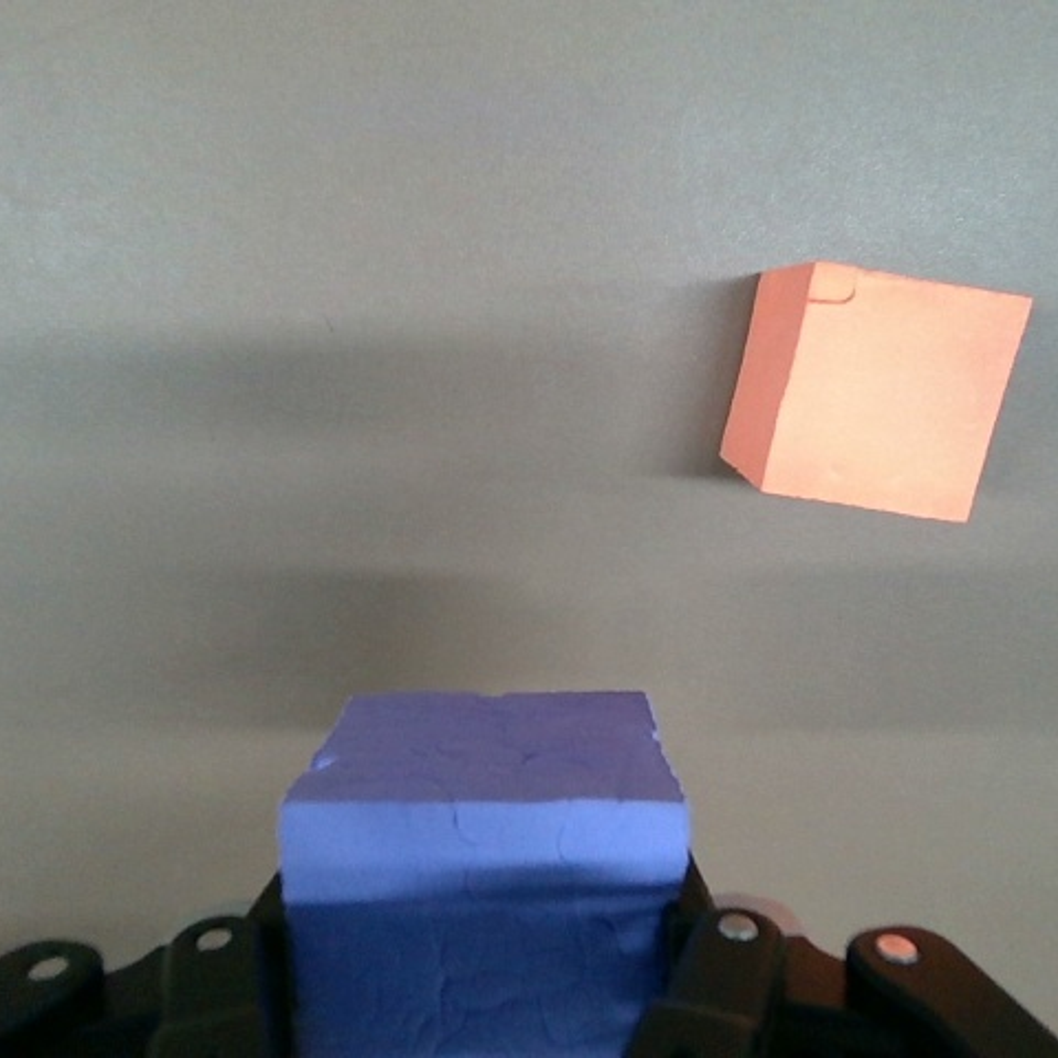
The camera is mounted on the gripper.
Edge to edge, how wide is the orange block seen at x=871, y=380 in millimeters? 76
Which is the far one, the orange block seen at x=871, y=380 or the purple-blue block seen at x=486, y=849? orange block
